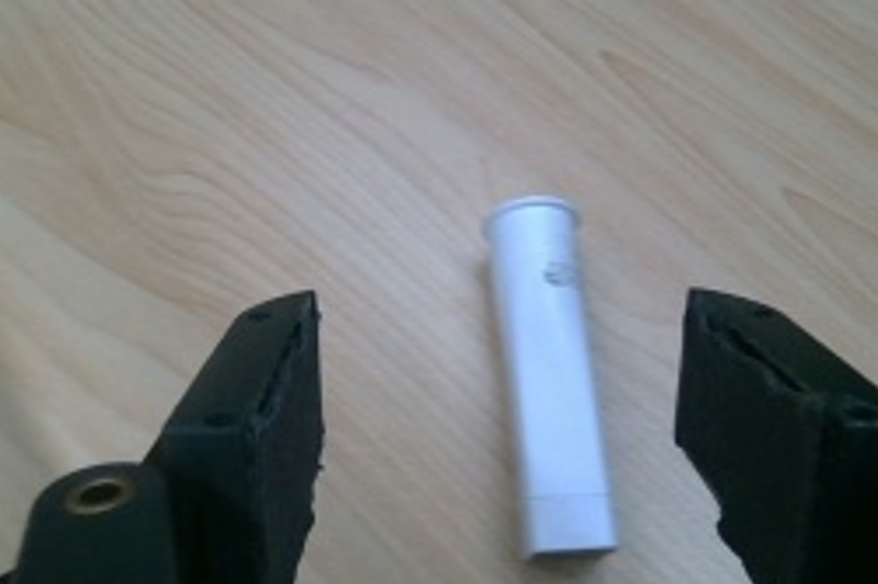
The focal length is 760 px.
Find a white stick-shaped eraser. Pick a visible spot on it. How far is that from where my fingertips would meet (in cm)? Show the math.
Where the fingertips would meet: pixel (496, 337), depth: about 11.2 cm
White stick-shaped eraser: pixel (533, 225), depth: about 19.5 cm
Forward = object depth - fingertip depth = 19.5 - 11.2 = 8.3 cm
Right of the fingertips: about 1.6 cm
Down from the fingertips: about -2.4 cm
Distance = sqrt(forward^2 + right^2 + down^2) = sqrt(8.3^2 + 1.6^2 + (-2.4)^2) = 8.8 cm
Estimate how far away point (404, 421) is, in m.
0.20
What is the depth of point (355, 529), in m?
0.18
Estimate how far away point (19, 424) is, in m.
0.19
